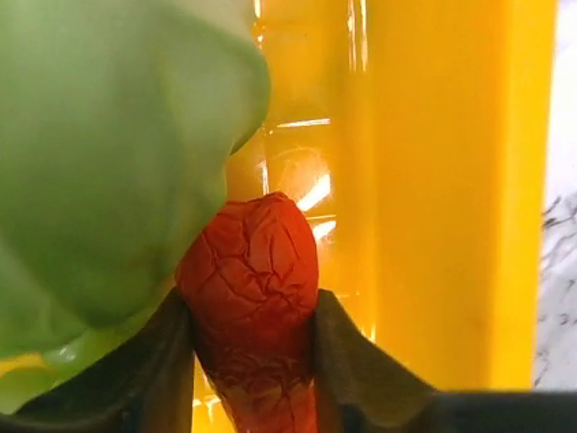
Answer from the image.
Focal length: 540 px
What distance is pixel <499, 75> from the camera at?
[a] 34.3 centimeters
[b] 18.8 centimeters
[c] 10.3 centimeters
c
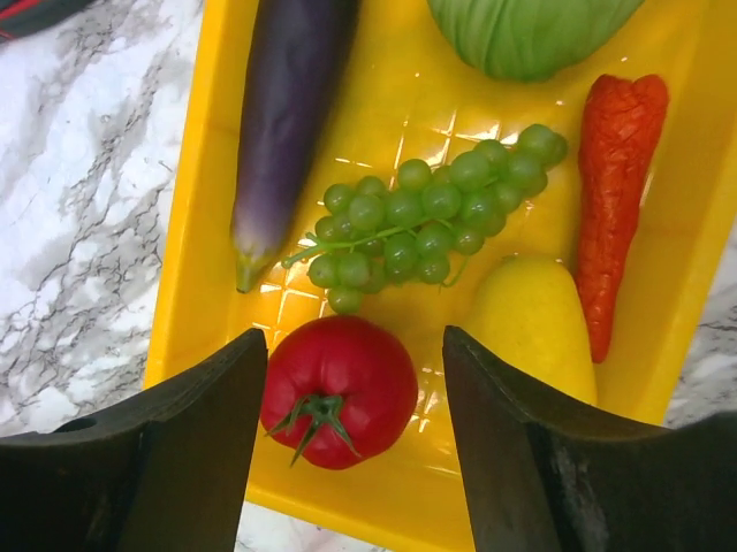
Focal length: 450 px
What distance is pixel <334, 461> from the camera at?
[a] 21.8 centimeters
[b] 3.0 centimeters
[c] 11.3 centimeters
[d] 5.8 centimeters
a
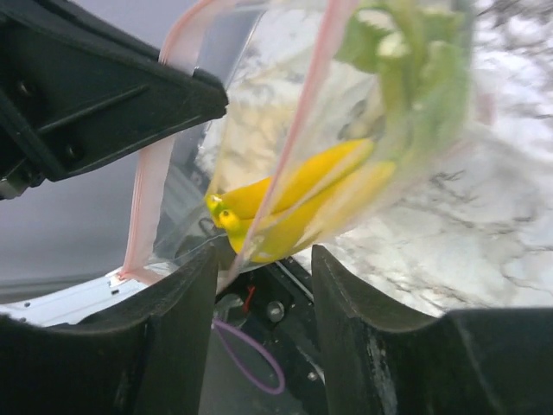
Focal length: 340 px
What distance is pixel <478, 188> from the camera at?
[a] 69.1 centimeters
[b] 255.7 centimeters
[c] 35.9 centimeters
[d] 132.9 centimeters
c
